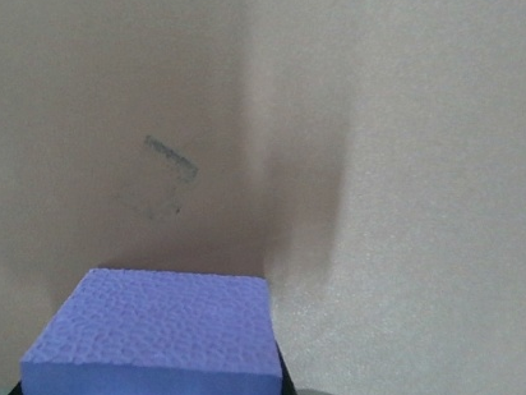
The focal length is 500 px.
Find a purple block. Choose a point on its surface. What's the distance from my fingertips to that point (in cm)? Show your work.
Where the fingertips would meet: at (164, 380), depth ≈ 16.4 cm
Purple block: at (153, 376), depth ≈ 11.0 cm
Forward = object depth - fingertip depth = 11.0 - 16.4 = -5.4 cm
Right of the fingertips ≈ 0.1 cm
Down from the fingertips ≈ -2.2 cm
Total distance = √(forward² + right² + down²) = √((-5.4)² + 0.1² + (-2.2)²) = 5.8 cm
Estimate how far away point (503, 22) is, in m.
0.141
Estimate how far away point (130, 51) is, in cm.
15.4
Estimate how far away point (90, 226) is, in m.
0.169
